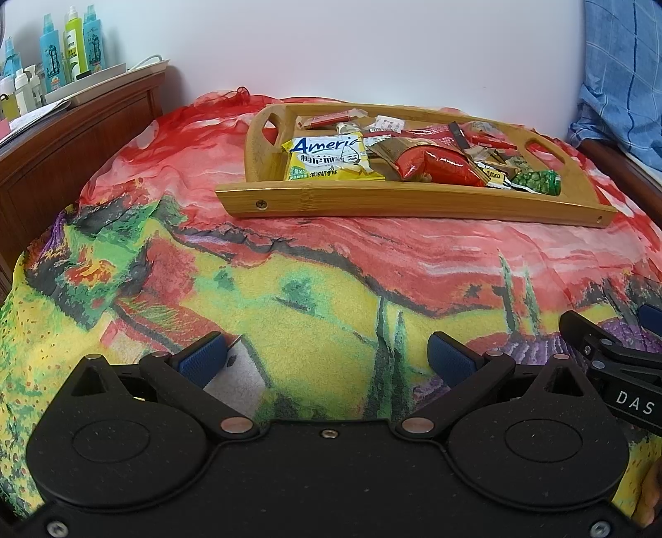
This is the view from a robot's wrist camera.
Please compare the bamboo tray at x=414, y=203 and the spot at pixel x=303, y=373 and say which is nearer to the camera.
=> the spot at pixel x=303, y=373
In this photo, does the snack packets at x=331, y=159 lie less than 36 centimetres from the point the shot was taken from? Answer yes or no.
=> yes
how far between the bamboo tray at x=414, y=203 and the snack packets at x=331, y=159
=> 7.4 centimetres
